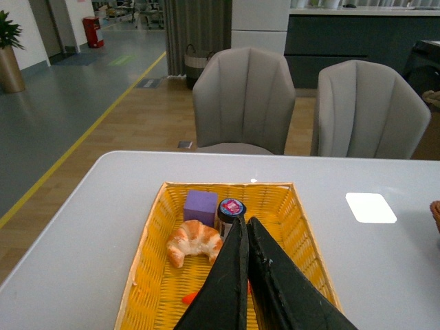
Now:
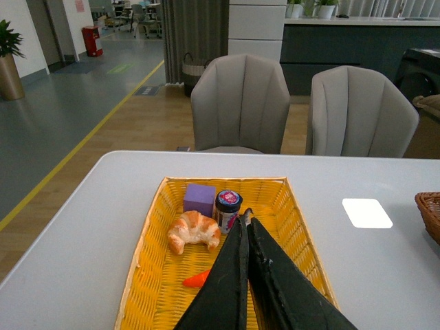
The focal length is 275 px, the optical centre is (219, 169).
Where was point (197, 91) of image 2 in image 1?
[199, 86]
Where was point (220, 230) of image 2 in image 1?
[222, 241]
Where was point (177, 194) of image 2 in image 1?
[177, 200]
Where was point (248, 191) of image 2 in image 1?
[252, 197]
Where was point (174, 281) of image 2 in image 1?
[174, 297]
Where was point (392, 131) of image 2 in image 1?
[402, 129]
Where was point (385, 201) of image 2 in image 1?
[395, 208]
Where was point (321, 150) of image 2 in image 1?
[327, 148]
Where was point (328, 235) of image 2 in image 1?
[336, 245]
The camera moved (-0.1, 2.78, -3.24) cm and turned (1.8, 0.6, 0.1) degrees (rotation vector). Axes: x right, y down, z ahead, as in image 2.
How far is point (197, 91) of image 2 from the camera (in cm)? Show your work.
Same point in image 1: (199, 86)
Lens distortion: small
Without the rotation = (199, 86) rotated by (-1.8, -0.6, -0.1) degrees = (196, 95)
Disparity in y = 95 - 91 = 4 px, too small to triangulate
Depth ≈ 112.3 cm
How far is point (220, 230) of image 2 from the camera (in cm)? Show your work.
Same point in image 1: (222, 241)
Lens distortion: small
Without the rotation = (222, 241) rotated by (-1.8, -0.6, -0.1) degrees = (219, 250)
Disparity in y = 250 - 230 = 20 px
Pixels from centre = 250 - 169 = 81 px
Depth = (focal length × move down - pixels from centre × move ahead) / disparity = (275 × 2.78 - 81 × (-3.24)) / 20 = (764.5 - (-262.44)) / 20 = 1026.94 / 20 = 51.3 cm
